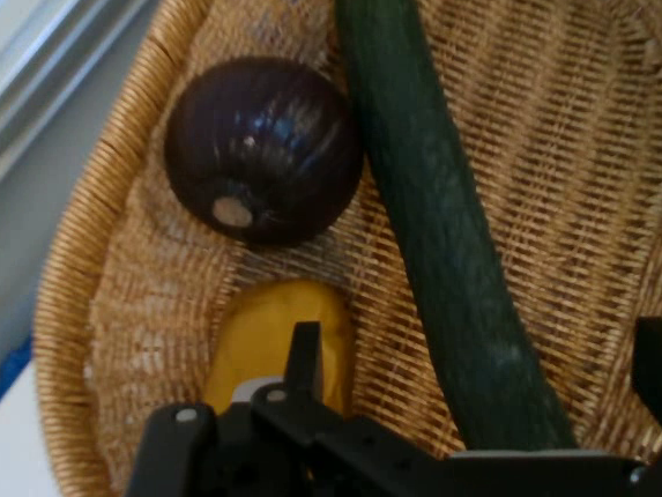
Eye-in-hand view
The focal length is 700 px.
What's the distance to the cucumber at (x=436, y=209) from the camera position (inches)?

10.4 in

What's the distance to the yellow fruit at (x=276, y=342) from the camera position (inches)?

10.4 in

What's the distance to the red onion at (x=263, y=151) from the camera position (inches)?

10.4 in

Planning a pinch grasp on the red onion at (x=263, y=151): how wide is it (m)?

0.081 m

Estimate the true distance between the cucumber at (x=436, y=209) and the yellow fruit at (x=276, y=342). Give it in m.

0.078 m

